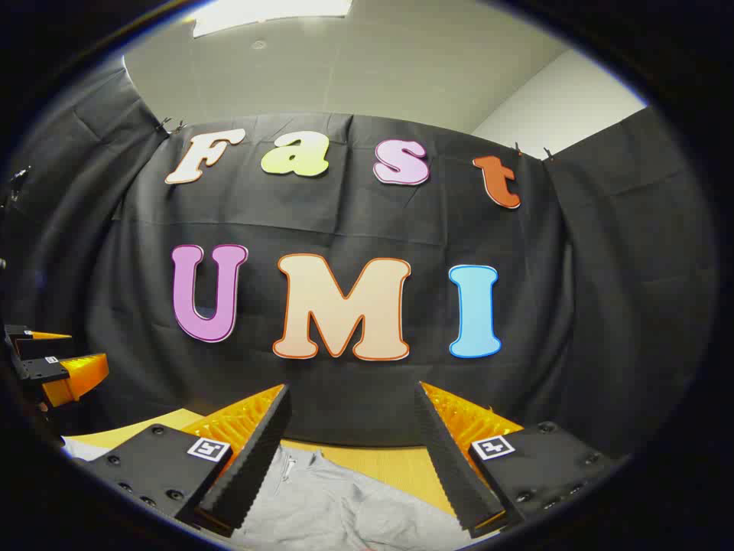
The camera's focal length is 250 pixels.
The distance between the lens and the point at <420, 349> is 62.7 centimeters.
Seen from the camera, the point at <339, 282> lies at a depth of 65.4 centimeters.
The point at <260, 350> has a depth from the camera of 59.2 centimeters.
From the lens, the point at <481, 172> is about 81.5 centimeters away.
